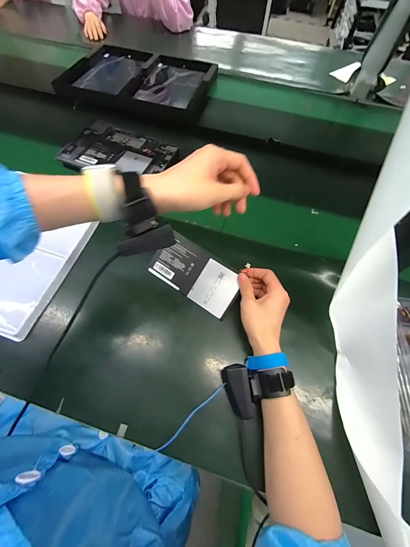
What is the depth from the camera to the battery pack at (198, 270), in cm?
43.4
